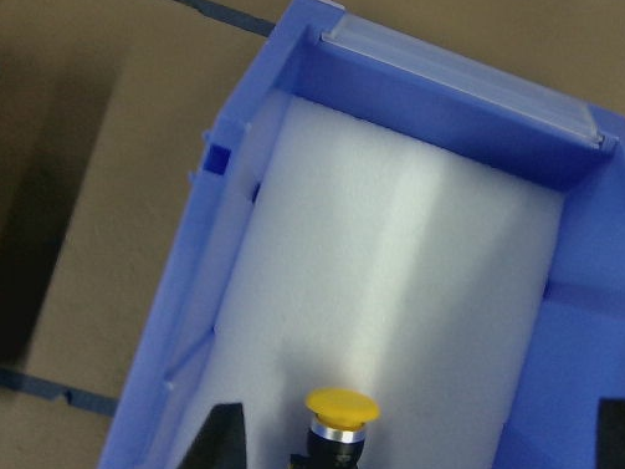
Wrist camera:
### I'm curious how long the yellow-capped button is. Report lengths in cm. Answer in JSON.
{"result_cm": 3.6}

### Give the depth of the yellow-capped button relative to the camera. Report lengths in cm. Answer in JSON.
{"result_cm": 28.9}

